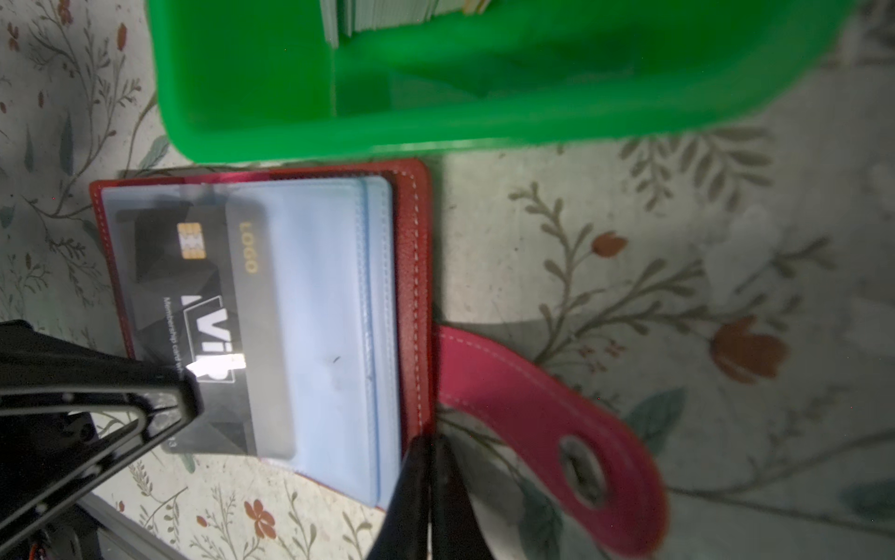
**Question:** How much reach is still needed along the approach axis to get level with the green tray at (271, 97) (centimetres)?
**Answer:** Roughly 2.4 centimetres.

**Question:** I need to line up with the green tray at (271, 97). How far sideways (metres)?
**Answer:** 0.037 metres to the left or so.

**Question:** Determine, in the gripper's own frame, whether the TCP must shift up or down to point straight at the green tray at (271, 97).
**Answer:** The gripper should go up.

